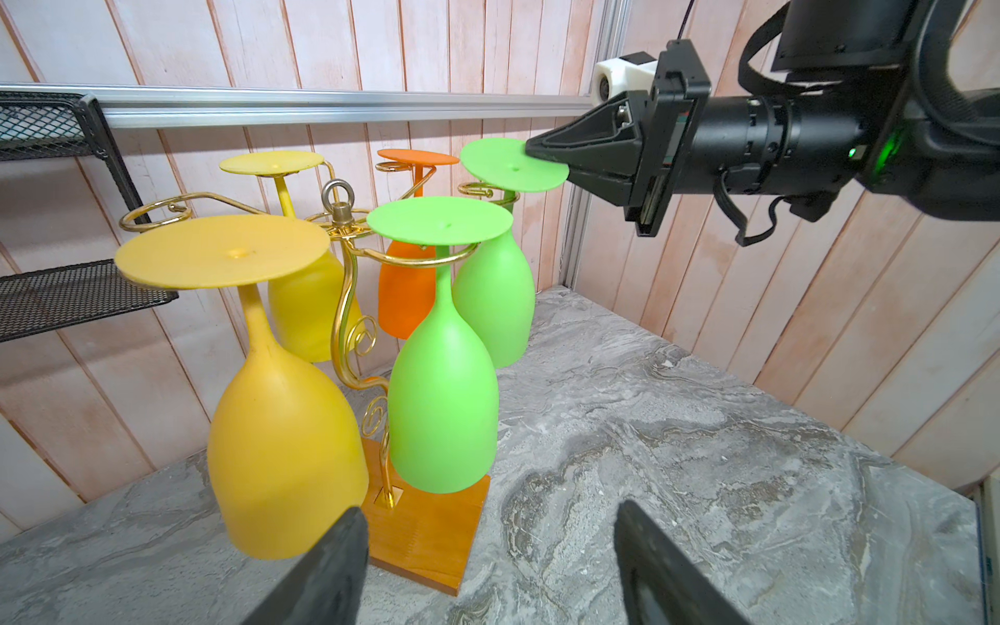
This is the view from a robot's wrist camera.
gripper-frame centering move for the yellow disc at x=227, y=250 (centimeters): left by 11.2, up by 4.5
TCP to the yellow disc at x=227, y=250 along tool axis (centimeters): 8.3
